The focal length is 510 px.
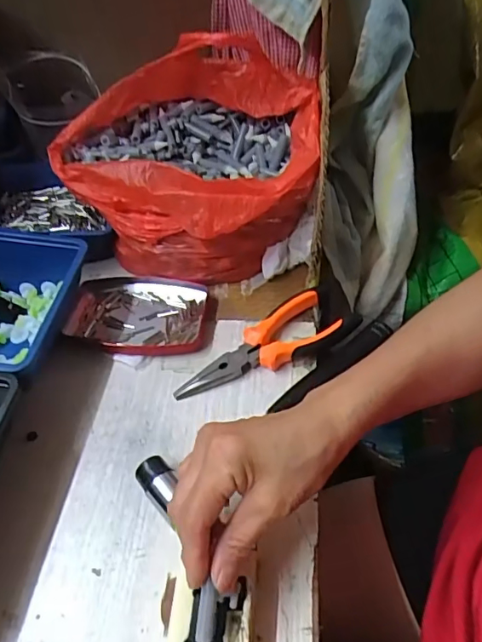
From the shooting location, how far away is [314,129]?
0.479 meters

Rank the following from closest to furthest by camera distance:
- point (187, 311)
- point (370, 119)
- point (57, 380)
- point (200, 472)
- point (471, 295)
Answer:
1. point (200, 472)
2. point (471, 295)
3. point (57, 380)
4. point (187, 311)
5. point (370, 119)

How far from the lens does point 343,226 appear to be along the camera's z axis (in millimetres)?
545

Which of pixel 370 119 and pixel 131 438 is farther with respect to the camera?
pixel 370 119

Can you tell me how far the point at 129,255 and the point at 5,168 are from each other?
0.192 m

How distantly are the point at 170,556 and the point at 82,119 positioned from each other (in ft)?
1.306

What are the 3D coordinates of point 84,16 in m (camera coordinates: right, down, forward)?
(-0.178, -0.346, 0.577)

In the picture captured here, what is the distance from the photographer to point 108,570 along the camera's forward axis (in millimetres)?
320

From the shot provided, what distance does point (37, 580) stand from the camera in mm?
317

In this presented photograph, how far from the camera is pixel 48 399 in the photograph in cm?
40.4

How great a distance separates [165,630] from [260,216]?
0.307m

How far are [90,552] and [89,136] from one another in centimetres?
38.6

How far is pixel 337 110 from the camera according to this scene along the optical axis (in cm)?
51.9

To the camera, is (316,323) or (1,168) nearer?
(316,323)

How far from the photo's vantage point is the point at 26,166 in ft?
1.793

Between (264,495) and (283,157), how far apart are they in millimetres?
354

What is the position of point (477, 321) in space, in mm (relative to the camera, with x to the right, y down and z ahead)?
(156, 0, 335)

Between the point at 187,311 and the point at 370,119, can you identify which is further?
the point at 370,119

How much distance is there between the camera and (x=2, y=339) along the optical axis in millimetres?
442

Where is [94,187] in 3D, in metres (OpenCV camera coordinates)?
(-0.130, -0.119, 0.452)

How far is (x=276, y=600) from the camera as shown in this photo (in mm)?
303

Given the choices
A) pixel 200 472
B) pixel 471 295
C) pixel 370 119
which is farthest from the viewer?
pixel 370 119

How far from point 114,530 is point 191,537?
0.325 feet
